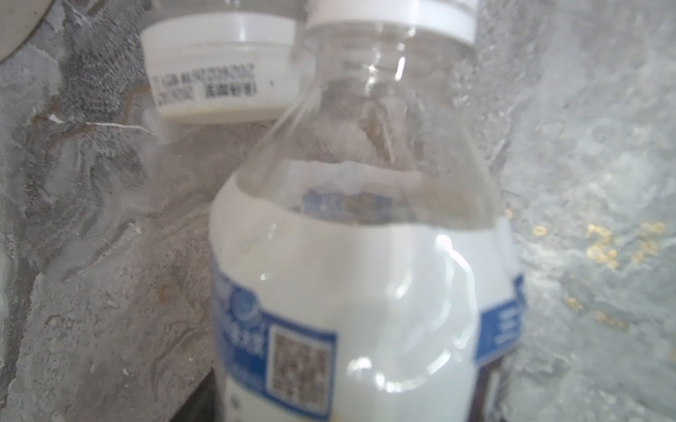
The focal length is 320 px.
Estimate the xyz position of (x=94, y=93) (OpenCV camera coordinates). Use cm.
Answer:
(-9.4, -4.3, 11.8)

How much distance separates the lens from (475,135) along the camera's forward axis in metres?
0.088

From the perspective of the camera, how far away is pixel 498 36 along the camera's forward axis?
0.081 metres

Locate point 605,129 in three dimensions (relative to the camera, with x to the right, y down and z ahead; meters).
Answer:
(0.068, -0.020, 0.080)

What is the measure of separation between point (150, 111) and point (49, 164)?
2.38 inches

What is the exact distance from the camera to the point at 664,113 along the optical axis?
0.077m

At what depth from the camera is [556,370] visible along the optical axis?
9.9cm

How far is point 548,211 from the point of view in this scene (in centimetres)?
8.9

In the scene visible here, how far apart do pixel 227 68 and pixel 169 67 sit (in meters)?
0.013

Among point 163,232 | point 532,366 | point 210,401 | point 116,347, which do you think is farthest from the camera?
point 116,347

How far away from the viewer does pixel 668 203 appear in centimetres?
8.1

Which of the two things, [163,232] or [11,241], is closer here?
[163,232]

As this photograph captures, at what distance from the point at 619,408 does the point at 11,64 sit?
0.805 ft

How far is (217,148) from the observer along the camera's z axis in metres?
0.110

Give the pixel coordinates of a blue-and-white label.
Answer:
(360, 274)

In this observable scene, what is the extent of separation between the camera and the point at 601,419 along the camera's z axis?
100mm

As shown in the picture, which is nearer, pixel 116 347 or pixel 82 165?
pixel 82 165

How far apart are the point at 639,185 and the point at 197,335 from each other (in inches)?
6.15
